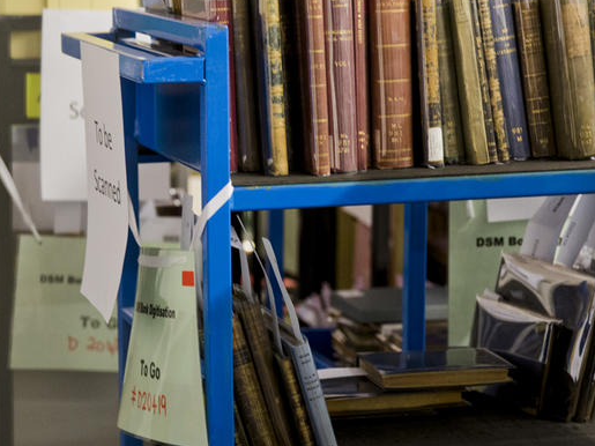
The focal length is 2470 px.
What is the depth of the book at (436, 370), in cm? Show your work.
Edges: (363, 371), (512, 365)
Physical size ≈ 17.0 cm
Size in pixels = √((512 − 363)² + (371 − 365)²) = 149 px
Depth = focal length × physical size / size in pixels = 2470 × 17.0 / 149 = 281.8 cm
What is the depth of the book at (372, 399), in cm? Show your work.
Edges: (325, 398), (463, 390)
Physical size ≈ 15.9 cm
Size in pixels = √((463 − 325)² + (398 − 390)²) = 138 px
Depth = focal length × physical size / size in pixels = 2470 × 15.9 / 138 = 284.6 cm
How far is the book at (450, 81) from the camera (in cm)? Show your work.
Edges: (442, 2), (453, 164)
Physical size ≈ 17.1 cm
Size in pixels = √((453 − 442)² + (164 − 2)²) = 162 px
Depth = focal length × physical size / size in pixels = 2470 × 17.1 / 162 = 260.7 cm
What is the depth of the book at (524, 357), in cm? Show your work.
Edges: (520, 308), (499, 402)
Physical size ≈ 11.1 cm
Size in pixels = √((520 − 499)² + (402 − 308)²) = 96 px
Depth = focal length × physical size / size in pixels = 2470 × 11.1 / 96 = 285.6 cm
